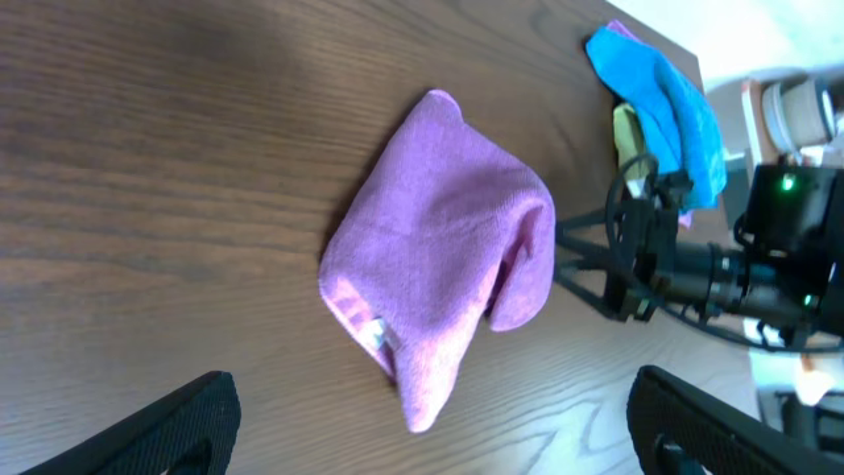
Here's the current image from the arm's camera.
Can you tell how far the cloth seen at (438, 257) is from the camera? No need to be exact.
284 millimetres
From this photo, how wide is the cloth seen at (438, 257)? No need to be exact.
175 millimetres
